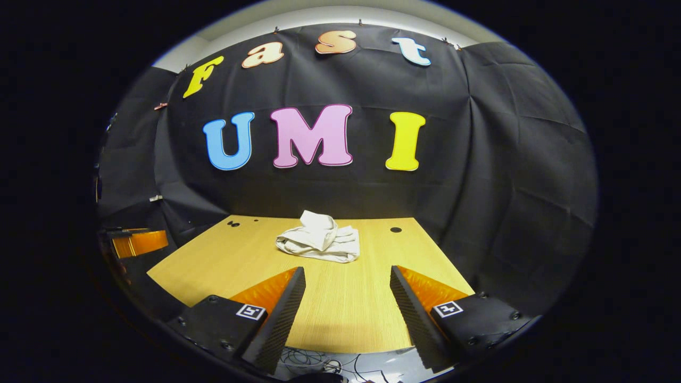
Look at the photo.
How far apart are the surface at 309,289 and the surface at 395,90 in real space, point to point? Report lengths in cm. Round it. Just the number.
39
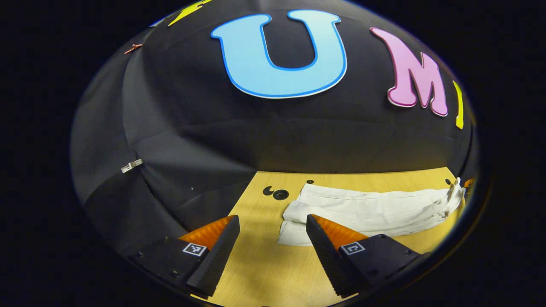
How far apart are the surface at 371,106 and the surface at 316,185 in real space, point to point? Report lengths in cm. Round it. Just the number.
34
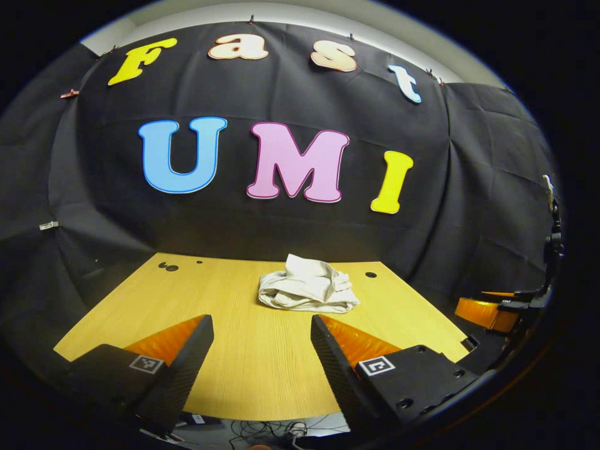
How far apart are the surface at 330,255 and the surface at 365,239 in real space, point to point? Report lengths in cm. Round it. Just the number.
18
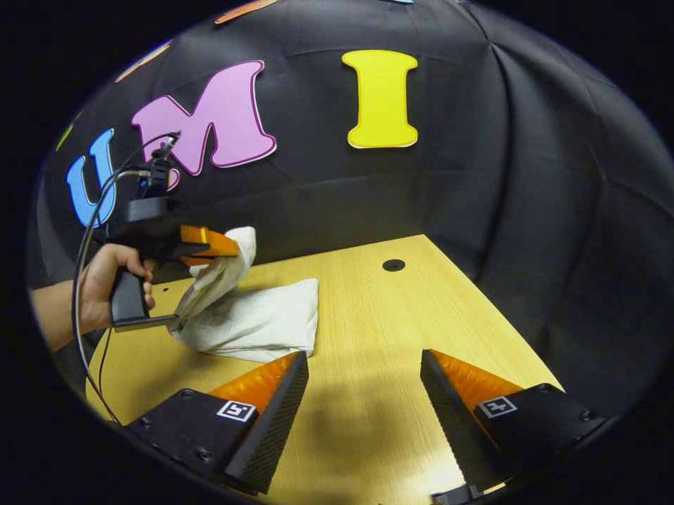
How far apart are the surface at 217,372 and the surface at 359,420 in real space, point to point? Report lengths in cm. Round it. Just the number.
26
